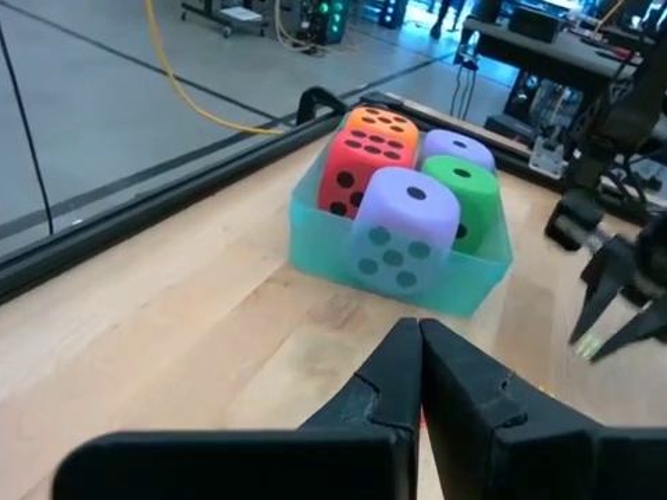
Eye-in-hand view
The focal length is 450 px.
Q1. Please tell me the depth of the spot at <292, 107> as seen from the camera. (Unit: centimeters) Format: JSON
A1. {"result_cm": 298.8}

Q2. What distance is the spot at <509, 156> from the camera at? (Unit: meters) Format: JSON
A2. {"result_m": 0.709}

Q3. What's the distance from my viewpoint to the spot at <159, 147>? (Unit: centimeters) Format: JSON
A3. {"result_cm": 218.1}

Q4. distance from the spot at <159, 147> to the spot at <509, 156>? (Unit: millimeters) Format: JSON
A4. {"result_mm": 1861}

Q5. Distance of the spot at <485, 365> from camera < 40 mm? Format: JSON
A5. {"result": false}

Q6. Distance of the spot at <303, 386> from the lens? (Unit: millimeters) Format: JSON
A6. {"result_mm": 286}

